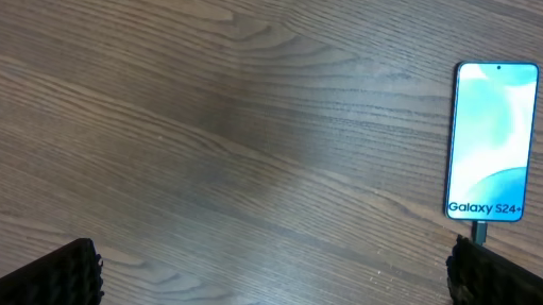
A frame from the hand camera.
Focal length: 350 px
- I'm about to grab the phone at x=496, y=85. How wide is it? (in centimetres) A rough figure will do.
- around 8 centimetres
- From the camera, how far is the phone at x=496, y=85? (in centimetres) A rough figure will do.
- around 33 centimetres
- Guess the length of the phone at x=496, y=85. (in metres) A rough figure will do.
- around 0.16 metres
